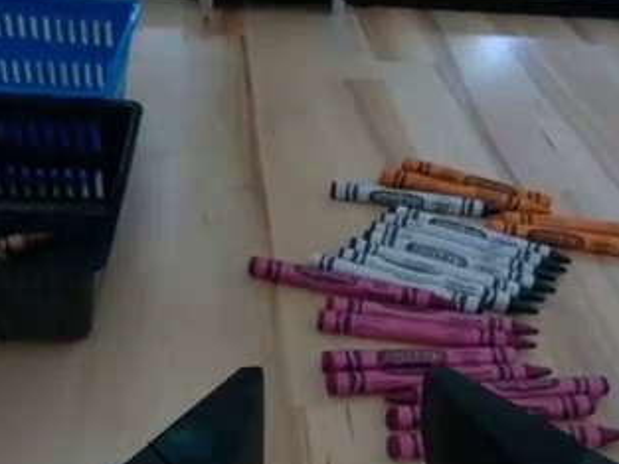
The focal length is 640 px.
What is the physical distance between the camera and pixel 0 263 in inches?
8.28

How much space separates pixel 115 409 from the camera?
0.23 meters

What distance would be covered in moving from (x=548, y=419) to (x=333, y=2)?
39.3cm

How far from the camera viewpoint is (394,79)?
45.4 centimetres

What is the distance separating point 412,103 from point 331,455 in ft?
0.89

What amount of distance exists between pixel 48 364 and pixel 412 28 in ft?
1.32

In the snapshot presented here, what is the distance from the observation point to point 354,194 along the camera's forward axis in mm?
339

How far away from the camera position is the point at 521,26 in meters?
0.56

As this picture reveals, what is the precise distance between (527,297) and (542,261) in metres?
0.03

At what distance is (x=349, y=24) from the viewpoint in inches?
20.54

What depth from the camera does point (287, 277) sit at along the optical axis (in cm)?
28.3

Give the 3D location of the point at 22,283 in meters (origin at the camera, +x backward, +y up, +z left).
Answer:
(-0.216, -0.018, 0.099)

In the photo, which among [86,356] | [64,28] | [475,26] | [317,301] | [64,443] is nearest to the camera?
[64,443]

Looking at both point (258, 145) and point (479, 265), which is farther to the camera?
point (258, 145)

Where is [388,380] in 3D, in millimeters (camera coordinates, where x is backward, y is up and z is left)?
(-243, -57, -30)

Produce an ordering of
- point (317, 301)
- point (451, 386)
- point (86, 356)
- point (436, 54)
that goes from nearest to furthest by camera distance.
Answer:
point (451, 386) < point (86, 356) < point (317, 301) < point (436, 54)

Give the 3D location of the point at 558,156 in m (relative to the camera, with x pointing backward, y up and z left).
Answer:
(-0.401, 0.045, -0.151)

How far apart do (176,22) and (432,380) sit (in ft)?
1.46

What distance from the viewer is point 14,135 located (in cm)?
28.7

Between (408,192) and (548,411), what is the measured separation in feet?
0.46

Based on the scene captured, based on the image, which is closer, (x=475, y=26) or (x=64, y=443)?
(x=64, y=443)

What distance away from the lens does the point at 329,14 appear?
53.1 centimetres

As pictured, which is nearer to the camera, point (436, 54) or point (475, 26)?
point (436, 54)
